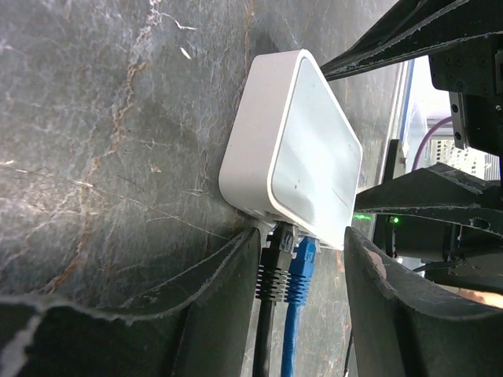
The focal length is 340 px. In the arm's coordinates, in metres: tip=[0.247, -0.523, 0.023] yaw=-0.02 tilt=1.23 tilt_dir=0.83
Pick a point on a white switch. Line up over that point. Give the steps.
White switch: pixel (300, 149)
Going straight down, the gripper lands at: (288, 231)
Gap right in the picture ≈ -0.003 m
Gap up in the picture ≈ 0.035 m
Picture right, in the arm's axes = (cos(yaw), sin(yaw)) = (cos(-0.02), sin(-0.02)) = (1.000, -0.020)
Picture up, in the arm's axes = (-sin(yaw), cos(yaw)) = (0.020, 1.000)
Move = gap right * picture right + gap up * picture up = -0.003 * (1.000, -0.020) + 0.035 * (0.020, 1.000) = (-0.002, 0.035) m
New position = tip + move = (0.247, -0.523) + (-0.002, 0.035) = (0.245, -0.488) m
Distance to move = sqrt((-0.002)^2 + 0.035^2) = 0.035 m
Lined up before the move (within 0.02 m)? 0.035 >= 0.02, so no
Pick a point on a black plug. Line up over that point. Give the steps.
Black plug: pixel (277, 262)
Going straight down, the gripper lands at: (288, 231)
Gap right in the picture ≈ -0.005 m
Gap up in the picture ≈ -0.014 m
Picture right, in the arm's axes = (cos(yaw), sin(yaw)) = (cos(-0.02), sin(-0.02)) = (1.000, -0.020)
Picture up, in the arm's axes = (-sin(yaw), cos(yaw)) = (0.020, 1.000)
Move = gap right * picture right + gap up * picture up = -0.005 * (1.000, -0.020) + (-0.014) * (0.020, 1.000) = (-0.005, -0.014) m
New position = tip + move = (0.247, -0.523) + (-0.005, -0.014) = (0.242, -0.537) m
Distance to move = sqrt((-0.005)^2 + (-0.014)^2) = 0.015 m
Lined up before the move (within 0.02 m)? 0.015 < 0.02, so yes
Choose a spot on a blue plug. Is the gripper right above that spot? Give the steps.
Blue plug: pixel (302, 271)
Going straight down, the gripper lands at: (288, 231)
Gap right in the picture ≈ 0.015 m
Gap up in the picture ≈ -0.024 m
Picture right, in the arm's axes = (cos(yaw), sin(yaw)) = (cos(-0.02), sin(-0.02)) = (1.000, -0.020)
Picture up, in the arm's axes = (-sin(yaw), cos(yaw)) = (0.020, 1.000)
Move = gap right * picture right + gap up * picture up = 0.015 * (1.000, -0.020) + (-0.024) * (0.020, 1.000) = (0.015, -0.024) m
New position = tip + move = (0.247, -0.523) + (0.015, -0.024) = (0.262, -0.547) m
Distance to move = sqrt(0.015^2 + (-0.024)^2) = 0.028 m
Lined up (within 0.02 m)? 0.028 >= 0.02, so no
